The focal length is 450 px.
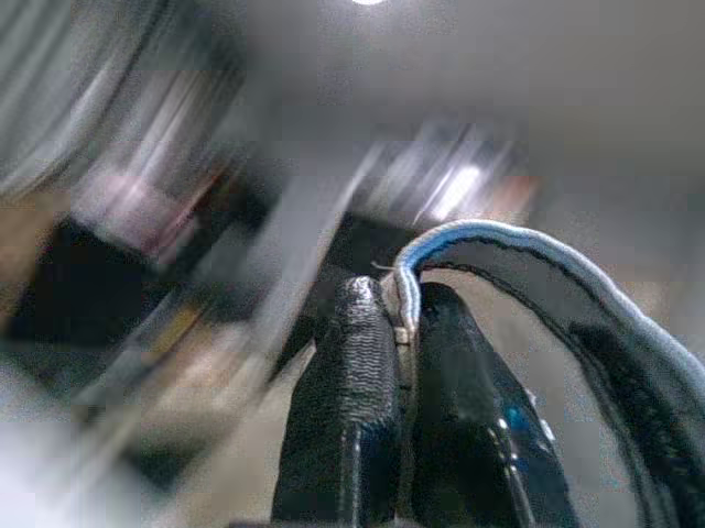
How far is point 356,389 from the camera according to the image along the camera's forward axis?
5.8 cm

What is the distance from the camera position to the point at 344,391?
0.190ft

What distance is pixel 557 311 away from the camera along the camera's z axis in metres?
0.101

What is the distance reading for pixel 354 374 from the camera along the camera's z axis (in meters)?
0.060

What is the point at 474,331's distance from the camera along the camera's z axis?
0.231 feet

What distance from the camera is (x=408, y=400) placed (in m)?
0.065

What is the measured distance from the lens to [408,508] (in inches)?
2.46

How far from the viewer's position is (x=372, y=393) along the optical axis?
0.058m

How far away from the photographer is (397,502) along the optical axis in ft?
0.198

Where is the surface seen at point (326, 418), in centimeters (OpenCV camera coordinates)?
(-0.3, 1.9, 5.6)

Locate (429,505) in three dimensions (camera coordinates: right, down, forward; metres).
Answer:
(0.010, 0.032, 0.060)
